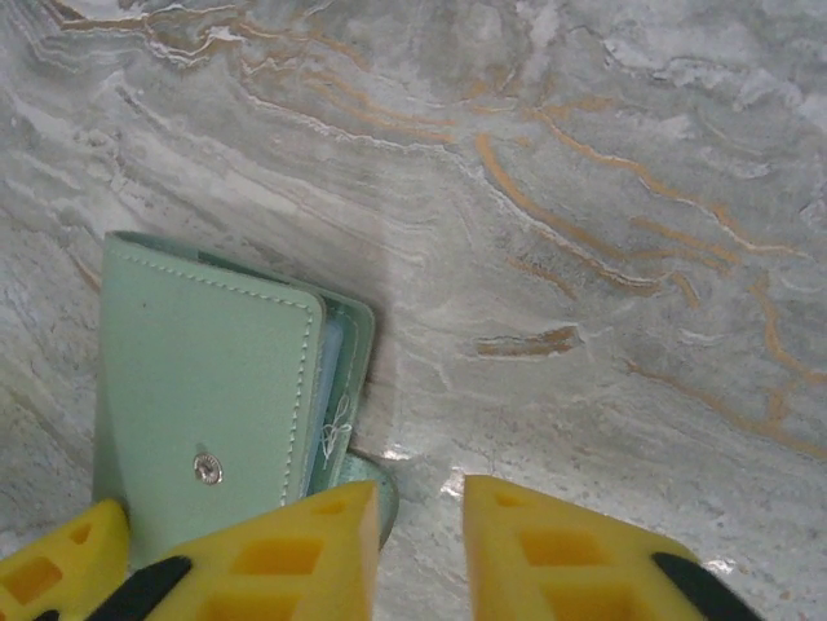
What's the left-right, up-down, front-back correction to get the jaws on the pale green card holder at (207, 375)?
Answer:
The fingertips need to go 5.2 cm to the left, 0.5 cm up and 3.5 cm forward.
